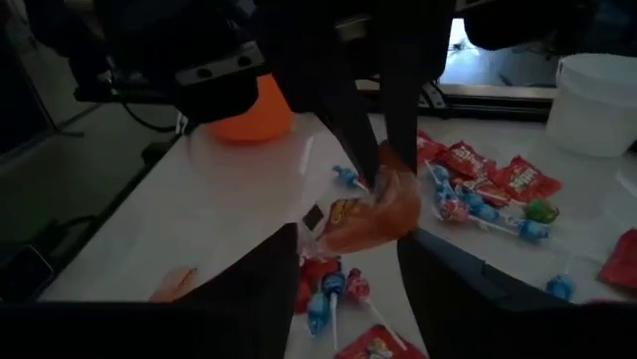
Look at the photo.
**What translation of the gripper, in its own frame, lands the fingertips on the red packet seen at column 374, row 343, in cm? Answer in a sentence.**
The move that takes the tool tip to the red packet seen at column 374, row 343, in its own frame, is 3.2 centimeters to the right, 15.5 centimeters down and 9.9 centimeters forward.

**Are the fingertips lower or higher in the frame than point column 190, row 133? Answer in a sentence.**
The fingertips are lower in the frame.

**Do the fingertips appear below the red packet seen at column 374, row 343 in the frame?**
No.

